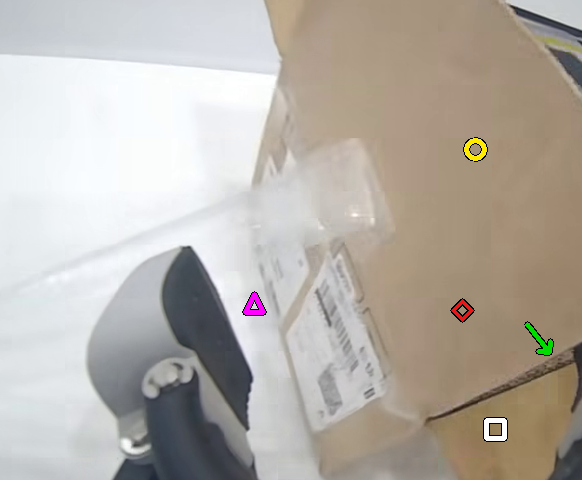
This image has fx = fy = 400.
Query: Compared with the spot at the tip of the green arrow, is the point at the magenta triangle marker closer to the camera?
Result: no
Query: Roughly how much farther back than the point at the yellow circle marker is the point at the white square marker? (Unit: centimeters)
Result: approximately 3.3 cm
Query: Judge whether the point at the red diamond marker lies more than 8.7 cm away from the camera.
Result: yes
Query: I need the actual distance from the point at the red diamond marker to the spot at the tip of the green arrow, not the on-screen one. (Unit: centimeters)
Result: approximately 3.3 cm
